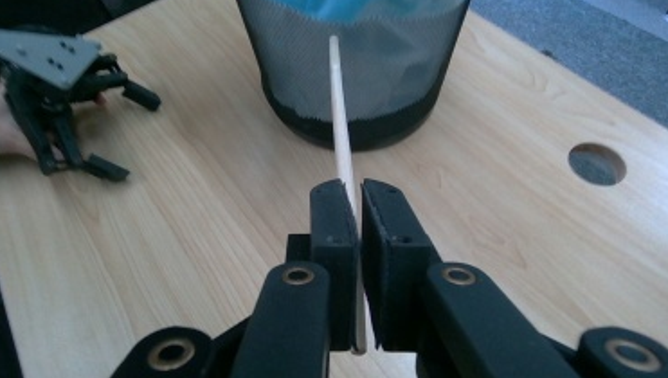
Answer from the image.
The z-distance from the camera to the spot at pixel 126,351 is 31cm.
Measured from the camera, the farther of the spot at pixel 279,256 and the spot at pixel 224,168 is the spot at pixel 224,168.
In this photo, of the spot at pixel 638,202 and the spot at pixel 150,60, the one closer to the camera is the spot at pixel 638,202.
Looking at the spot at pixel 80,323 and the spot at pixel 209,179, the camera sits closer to the spot at pixel 80,323.
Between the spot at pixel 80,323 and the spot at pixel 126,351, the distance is 5cm.
